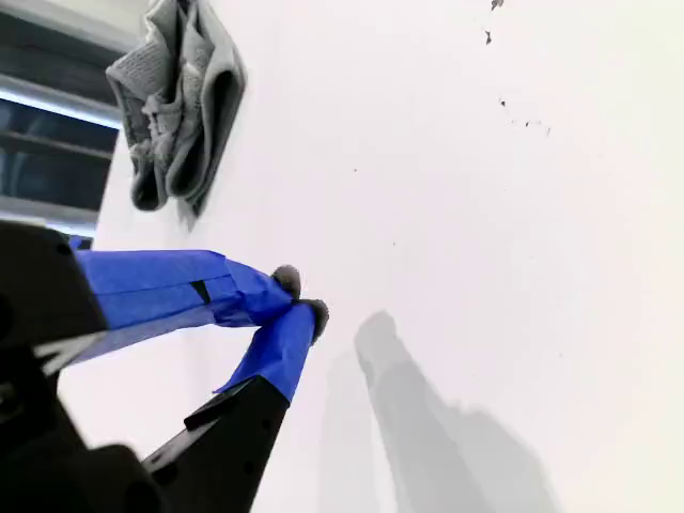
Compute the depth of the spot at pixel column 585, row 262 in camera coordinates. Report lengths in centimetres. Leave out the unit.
10.3

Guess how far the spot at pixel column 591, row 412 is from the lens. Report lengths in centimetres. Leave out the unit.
9.8

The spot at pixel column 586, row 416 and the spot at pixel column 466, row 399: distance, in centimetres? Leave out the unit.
3.1

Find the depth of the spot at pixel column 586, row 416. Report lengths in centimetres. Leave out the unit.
9.9

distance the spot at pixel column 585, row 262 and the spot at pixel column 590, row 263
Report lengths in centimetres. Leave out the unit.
0.1

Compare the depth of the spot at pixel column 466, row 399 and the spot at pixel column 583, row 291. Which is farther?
spot at pixel column 466, row 399

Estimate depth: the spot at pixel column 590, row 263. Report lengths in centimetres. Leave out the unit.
10.3

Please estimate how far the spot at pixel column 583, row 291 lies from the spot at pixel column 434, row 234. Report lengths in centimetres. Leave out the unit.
4.6

